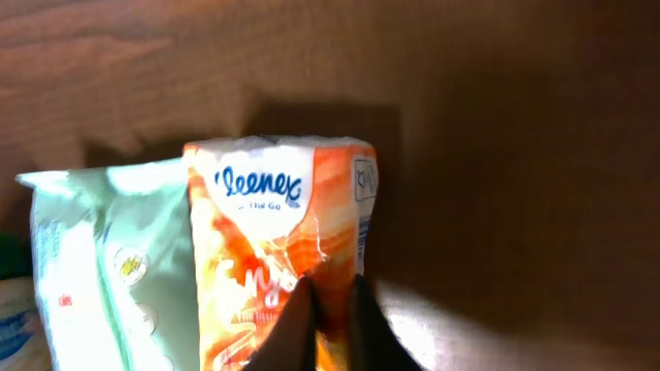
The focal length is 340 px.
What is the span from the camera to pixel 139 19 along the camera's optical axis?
13.6 cm

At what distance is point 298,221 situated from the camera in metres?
0.085

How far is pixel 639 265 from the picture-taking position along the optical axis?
8.4 cm

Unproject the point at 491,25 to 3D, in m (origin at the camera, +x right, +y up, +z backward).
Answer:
(0.045, 0.044, -0.091)

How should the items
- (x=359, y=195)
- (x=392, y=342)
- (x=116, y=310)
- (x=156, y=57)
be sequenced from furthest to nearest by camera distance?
1. (x=156, y=57)
2. (x=116, y=310)
3. (x=359, y=195)
4. (x=392, y=342)

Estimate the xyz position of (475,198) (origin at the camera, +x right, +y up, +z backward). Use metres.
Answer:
(0.043, -0.004, -0.097)

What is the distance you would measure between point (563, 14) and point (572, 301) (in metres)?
0.076

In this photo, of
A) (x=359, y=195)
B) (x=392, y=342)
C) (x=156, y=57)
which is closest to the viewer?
(x=392, y=342)

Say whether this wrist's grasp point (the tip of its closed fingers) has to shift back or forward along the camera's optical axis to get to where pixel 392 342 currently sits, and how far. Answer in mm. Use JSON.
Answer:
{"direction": "back", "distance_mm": 35}

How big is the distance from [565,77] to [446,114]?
3.1 cm

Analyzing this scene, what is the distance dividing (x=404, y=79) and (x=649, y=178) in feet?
0.218

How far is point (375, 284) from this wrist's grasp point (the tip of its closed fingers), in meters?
0.022

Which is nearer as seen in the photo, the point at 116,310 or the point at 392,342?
the point at 392,342

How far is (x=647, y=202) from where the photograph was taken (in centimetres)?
8.3

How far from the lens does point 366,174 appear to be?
3.73 inches

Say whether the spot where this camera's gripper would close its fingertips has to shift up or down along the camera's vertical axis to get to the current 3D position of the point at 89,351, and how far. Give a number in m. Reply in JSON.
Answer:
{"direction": "down", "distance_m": 0.027}

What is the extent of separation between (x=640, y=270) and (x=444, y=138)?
0.194ft

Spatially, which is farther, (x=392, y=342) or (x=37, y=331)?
(x=37, y=331)

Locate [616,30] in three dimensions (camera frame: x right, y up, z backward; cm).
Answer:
(7.1, 3.8, -8.2)

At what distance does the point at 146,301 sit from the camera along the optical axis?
10.7 cm

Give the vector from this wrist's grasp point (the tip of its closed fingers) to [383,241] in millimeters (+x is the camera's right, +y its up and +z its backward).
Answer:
(18, 16, -13)

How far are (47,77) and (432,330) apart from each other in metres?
0.201

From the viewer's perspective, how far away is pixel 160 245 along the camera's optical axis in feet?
0.346

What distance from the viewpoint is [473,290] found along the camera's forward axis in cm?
9.9

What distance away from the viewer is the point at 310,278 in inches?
3.35

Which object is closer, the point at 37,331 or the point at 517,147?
the point at 517,147
